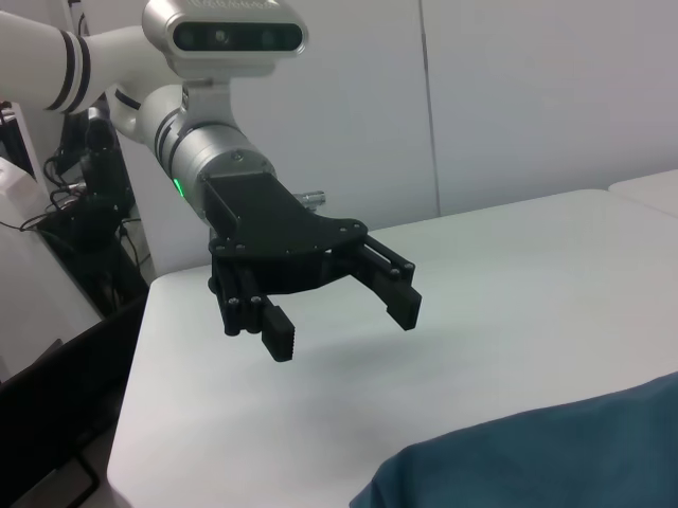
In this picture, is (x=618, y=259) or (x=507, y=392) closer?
(x=507, y=392)

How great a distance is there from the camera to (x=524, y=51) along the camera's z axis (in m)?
0.880

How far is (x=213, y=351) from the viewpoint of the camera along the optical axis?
24.28 inches

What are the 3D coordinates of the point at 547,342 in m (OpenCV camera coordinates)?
(0.162, 0.068, 0.518)

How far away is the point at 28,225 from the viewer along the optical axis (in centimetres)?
172.1

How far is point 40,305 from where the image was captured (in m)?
1.836

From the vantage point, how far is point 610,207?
788 millimetres

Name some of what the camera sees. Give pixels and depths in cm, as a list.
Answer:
- table (344, 329): 60.8 cm

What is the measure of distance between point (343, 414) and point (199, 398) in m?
0.133

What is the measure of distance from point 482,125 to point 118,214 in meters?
1.120

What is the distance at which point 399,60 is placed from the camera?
88.3 centimetres

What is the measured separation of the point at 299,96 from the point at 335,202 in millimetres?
162

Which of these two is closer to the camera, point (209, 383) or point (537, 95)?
point (209, 383)

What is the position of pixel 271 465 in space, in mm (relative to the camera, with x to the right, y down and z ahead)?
(-49, 139, 430)

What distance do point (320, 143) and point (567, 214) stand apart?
352 millimetres

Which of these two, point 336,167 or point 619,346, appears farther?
point 336,167

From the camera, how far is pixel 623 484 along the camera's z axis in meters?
0.348

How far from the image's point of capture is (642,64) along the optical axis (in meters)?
0.888
